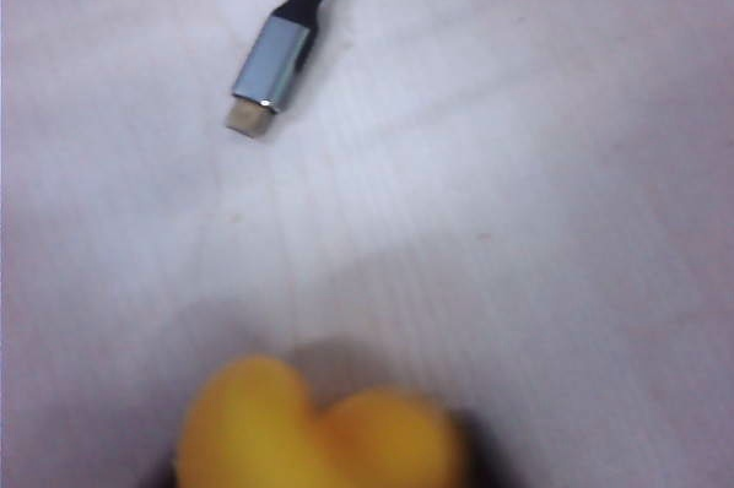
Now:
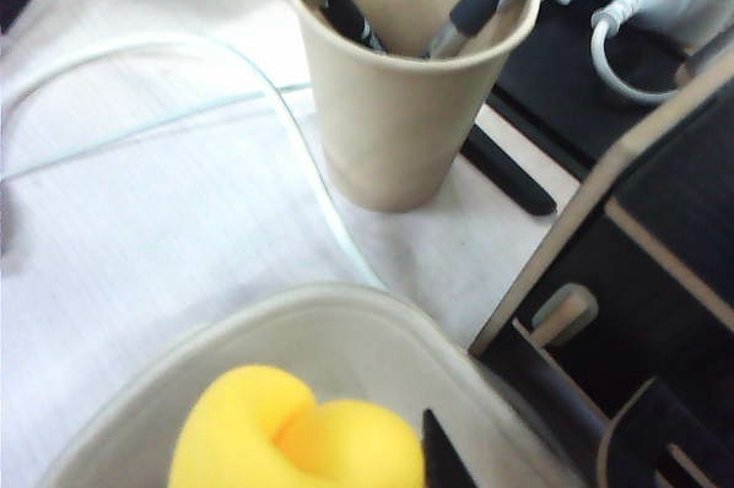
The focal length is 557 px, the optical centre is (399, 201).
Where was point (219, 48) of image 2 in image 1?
out of view
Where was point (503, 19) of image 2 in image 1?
out of view
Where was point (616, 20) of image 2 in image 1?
out of view
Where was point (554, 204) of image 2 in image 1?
out of view
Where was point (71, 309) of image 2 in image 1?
out of view
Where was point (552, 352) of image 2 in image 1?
out of view
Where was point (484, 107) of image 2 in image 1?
out of view
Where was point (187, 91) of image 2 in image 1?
out of view
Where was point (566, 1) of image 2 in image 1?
out of view
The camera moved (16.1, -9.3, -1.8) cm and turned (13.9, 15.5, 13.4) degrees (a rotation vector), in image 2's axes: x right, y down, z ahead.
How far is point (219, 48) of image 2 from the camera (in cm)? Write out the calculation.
In image 1: out of view, so can't triangulate
Estimated depth ~ 26.9 cm
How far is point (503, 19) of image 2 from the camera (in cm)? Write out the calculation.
In image 1: out of view, so can't triangulate
Estimated depth ~ 17.3 cm
